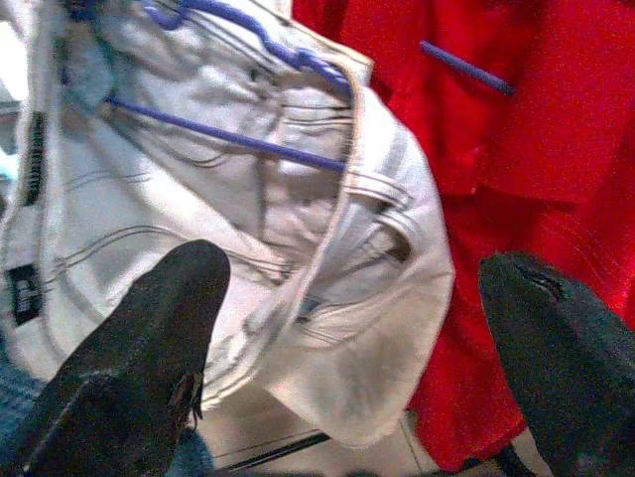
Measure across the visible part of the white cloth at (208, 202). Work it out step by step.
True size ≈ 27.6 cm
Opposite edges: (22, 161), (448, 255)
Apparent size = √((448 - 22)² + (255 - 161)²) = 436 px
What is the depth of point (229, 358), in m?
0.27
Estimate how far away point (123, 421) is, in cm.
6.1
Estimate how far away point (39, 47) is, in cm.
23.3
